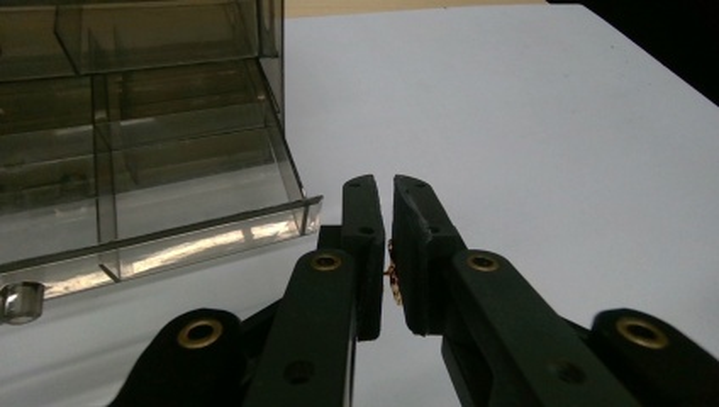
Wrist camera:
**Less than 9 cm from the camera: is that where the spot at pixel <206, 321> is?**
yes

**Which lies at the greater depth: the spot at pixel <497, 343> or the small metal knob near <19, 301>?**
the small metal knob near <19, 301>

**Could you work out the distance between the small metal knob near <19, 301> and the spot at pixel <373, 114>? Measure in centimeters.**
approximately 21.0 cm

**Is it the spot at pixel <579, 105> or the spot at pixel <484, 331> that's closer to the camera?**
the spot at pixel <484, 331>

